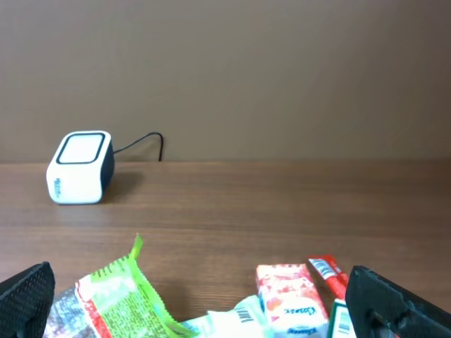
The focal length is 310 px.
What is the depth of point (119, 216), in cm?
46.0
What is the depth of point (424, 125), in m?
0.576
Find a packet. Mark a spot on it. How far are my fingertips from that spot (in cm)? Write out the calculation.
Where the fingertips would meet: pixel (199, 280), depth ≈ 9.5 cm
Packet: pixel (291, 303), depth ≈ 26.2 cm
Forward = object depth - fingertip depth = 26.2 - 9.5 = 16.7 cm
Right of the fingertips ≈ 7.9 cm
Down from the fingertips ≈ 8.2 cm
Distance = √(forward² + right² + down²) = √(16.7² + 7.9² + 8.2²) = 20.2 cm
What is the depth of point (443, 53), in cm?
52.1
